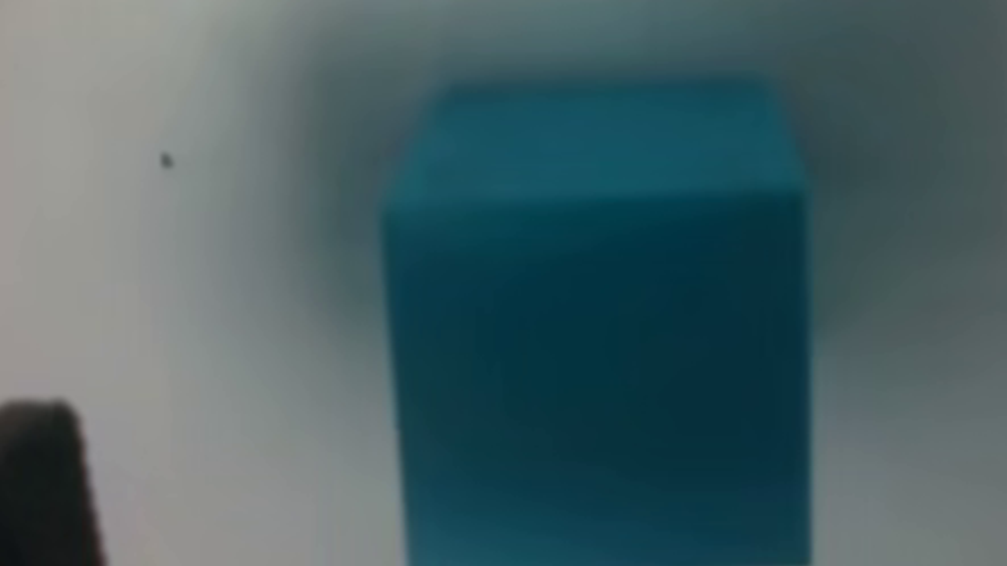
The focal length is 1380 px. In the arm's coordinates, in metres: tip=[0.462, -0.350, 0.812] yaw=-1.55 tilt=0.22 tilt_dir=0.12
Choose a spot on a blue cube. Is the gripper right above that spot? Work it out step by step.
Blue cube: pixel (601, 328)
Going straight down, the gripper lands at: (626, 415)
Error right in the image ~ -0.002 m
Error up in the image ~ 0.009 m
Image right, in the arm's axes = (cos(yaw), sin(yaw)) = (cos(-1.55), sin(-1.55)) = (0.021, -1.000)
Image up, in the arm's axes = (-sin(yaw), cos(yaw)) = (1.000, 0.021)
Move = error right * image right + error up * image up = -0.002 * (0.021, -1.000) + 0.009 * (1.000, 0.021) = (0.009, 0.002) m
Goal = tip + move = (0.462, -0.350) + (0.009, 0.002) = (0.471, -0.348) m
Distance to move = sqrt(0.009**2 + 0.002**2) = 0.009 m
Lined up (within 0.02 m)? 0.009 < 0.02, so yes
